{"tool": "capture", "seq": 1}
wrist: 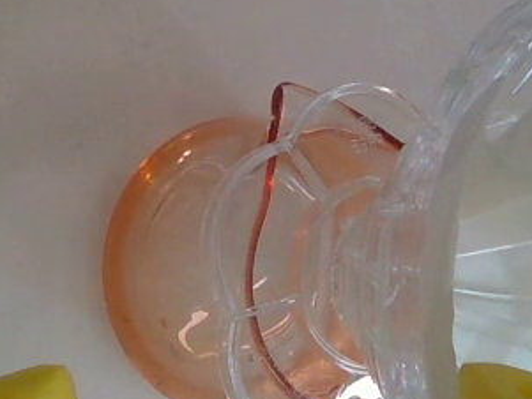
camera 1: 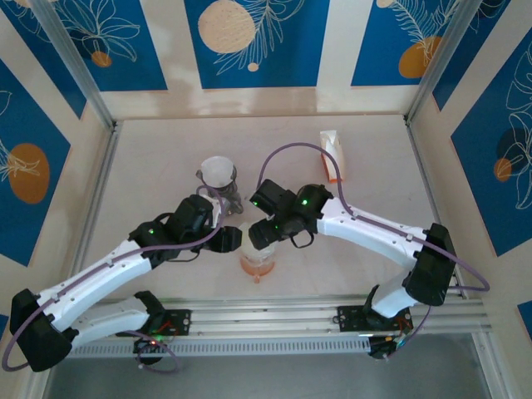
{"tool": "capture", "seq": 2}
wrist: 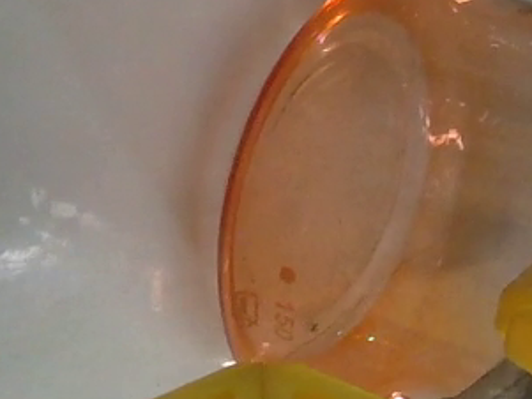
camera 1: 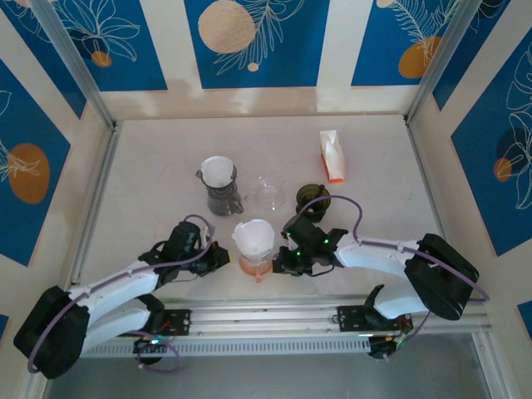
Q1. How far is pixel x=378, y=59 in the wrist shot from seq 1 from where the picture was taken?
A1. approximately 29.3cm

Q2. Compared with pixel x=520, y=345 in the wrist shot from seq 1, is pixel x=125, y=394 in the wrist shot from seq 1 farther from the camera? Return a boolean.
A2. true

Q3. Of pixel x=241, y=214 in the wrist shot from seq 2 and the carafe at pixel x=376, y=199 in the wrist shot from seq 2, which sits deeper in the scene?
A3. the carafe at pixel x=376, y=199 in the wrist shot from seq 2

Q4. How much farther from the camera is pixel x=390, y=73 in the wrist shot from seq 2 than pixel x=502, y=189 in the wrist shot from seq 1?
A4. 2.5cm

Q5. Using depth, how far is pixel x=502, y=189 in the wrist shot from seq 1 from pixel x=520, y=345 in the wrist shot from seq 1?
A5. approximately 3.5cm

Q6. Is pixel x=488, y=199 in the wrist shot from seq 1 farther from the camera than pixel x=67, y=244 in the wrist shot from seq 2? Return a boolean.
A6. true

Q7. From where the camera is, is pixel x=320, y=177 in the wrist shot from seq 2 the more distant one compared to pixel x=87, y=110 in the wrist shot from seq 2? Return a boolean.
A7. true

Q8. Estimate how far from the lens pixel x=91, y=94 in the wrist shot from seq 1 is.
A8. approximately 23.8cm

